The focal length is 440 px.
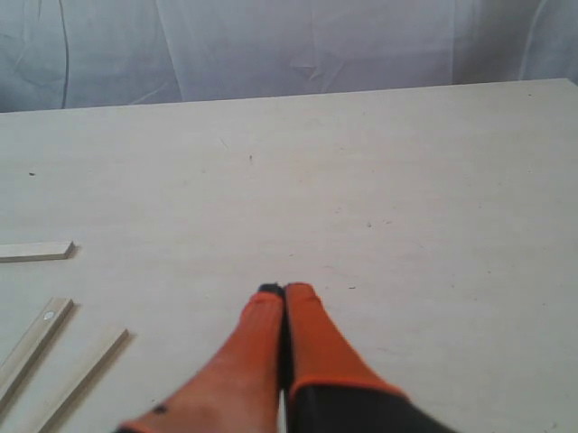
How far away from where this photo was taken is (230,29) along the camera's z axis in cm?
73.4

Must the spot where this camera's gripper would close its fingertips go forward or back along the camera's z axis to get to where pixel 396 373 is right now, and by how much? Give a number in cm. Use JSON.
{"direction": "forward", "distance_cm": 17.0}

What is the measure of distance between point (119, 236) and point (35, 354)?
131 millimetres

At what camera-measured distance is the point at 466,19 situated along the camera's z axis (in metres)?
0.70

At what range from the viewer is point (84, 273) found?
39.1 cm

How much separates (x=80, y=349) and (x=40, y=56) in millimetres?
651

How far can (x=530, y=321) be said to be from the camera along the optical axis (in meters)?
0.32

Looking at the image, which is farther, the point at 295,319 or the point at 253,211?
the point at 253,211

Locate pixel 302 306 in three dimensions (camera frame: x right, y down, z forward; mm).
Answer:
(3, 25, 102)

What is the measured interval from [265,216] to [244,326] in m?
0.35

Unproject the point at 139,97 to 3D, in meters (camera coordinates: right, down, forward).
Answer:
(-0.272, -0.183, 0.820)

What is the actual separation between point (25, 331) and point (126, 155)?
0.27 m

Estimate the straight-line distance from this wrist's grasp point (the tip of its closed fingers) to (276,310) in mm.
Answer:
22

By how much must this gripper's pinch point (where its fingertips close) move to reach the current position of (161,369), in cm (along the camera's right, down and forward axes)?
(-8.6, 8.5, 18.6)

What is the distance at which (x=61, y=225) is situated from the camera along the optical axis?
45.0 cm

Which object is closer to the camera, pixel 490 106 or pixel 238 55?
pixel 490 106

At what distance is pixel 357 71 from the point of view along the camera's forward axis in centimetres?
76.1

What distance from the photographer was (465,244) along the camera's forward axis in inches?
15.10

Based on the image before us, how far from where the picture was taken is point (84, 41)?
2.511 feet

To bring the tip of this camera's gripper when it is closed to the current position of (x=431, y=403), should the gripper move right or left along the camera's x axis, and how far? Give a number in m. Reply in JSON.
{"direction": "right", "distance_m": 0.088}

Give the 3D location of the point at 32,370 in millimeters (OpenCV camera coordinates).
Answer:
(-178, 121, 314)

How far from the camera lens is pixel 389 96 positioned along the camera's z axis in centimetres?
64.8

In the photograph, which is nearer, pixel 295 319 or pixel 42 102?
pixel 295 319

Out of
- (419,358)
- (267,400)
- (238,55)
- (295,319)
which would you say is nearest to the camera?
(267,400)

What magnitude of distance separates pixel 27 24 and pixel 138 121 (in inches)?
12.15

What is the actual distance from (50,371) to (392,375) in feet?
0.77

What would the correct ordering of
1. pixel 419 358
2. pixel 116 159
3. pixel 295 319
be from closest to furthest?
pixel 295 319 < pixel 419 358 < pixel 116 159
